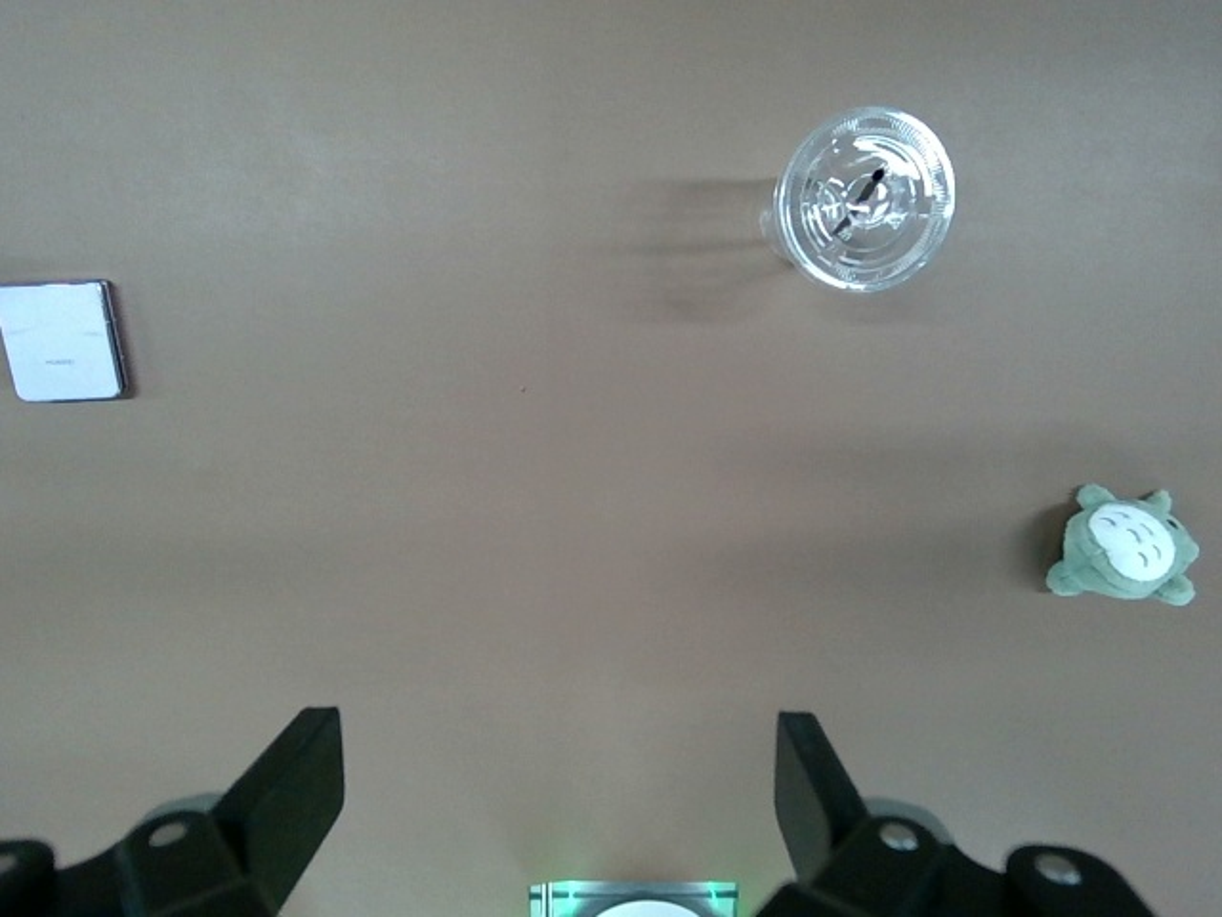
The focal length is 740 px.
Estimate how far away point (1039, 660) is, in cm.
64.5
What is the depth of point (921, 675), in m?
0.646
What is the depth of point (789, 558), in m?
0.615
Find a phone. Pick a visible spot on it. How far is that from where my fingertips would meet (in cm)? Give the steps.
Where the fingertips would meet: pixel (567, 730), depth: about 16.4 cm
Phone: pixel (62, 341), depth: about 53.7 cm
Forward = object depth - fingertip depth = 53.7 - 16.4 = 37.3 cm
Right of the fingertips: about -39.5 cm
Down from the fingertips: about -14.8 cm
Total distance = sqrt(forward^2 + right^2 + down^2) = sqrt(37.3^2 + (-39.5)^2 + (-14.8)^2) = 56.3 cm
